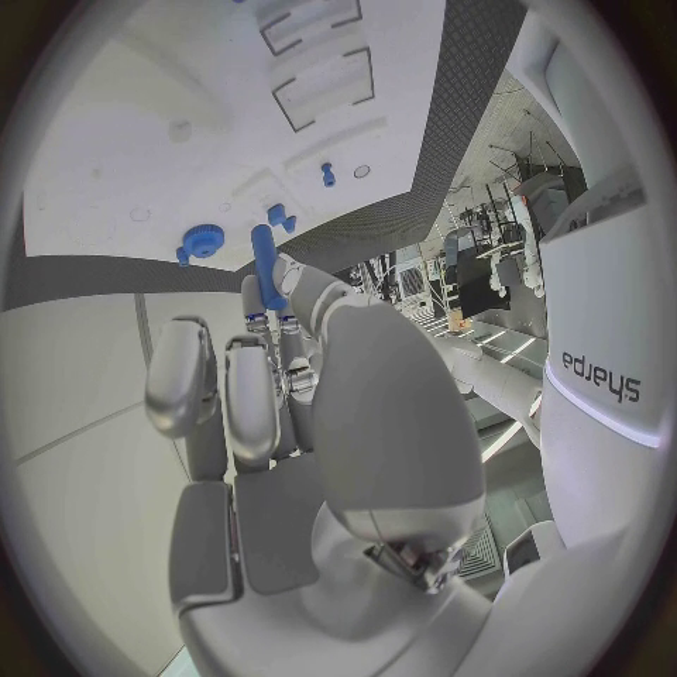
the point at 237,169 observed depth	15cm
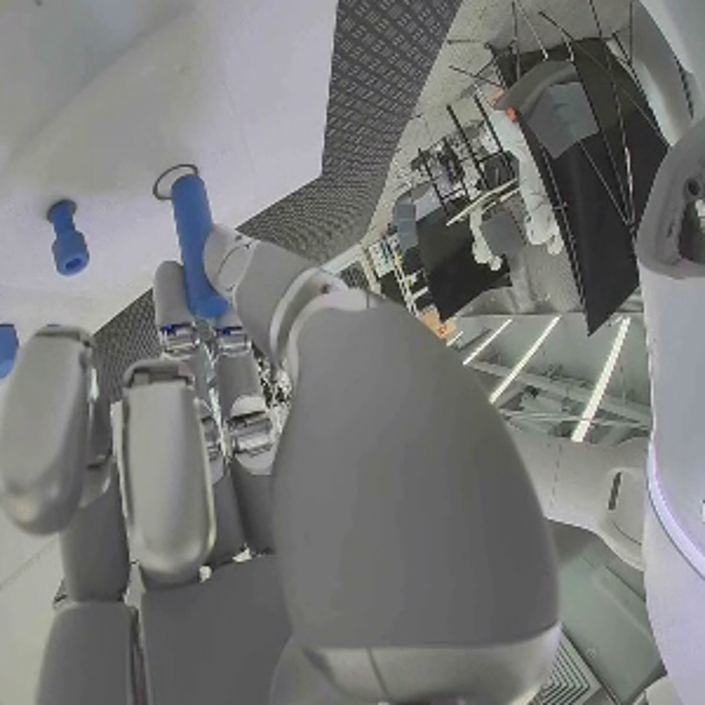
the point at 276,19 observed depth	8cm
